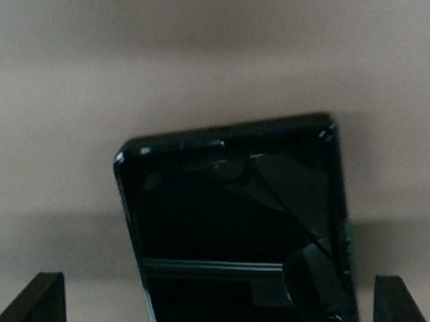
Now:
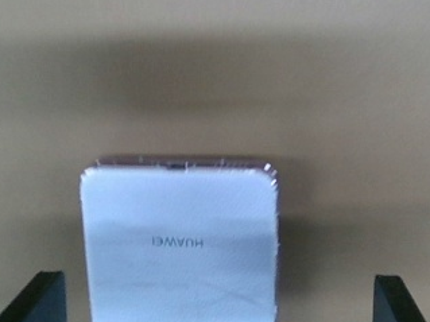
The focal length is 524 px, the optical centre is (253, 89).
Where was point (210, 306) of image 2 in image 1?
out of view
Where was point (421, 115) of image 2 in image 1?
out of view
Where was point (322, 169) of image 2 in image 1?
out of view
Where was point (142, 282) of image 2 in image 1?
out of view
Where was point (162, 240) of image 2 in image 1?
out of view
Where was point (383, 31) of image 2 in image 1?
out of view
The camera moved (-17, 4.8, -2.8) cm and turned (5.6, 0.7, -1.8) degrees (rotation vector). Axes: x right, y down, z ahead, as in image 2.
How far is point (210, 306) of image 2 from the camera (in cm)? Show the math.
Match in image 1: out of view, so can't triangulate
Depth by eye ≈ 19.7 cm
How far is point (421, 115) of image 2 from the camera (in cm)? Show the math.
Match in image 1: out of view, so can't triangulate
Depth by eye ≈ 20.0 cm
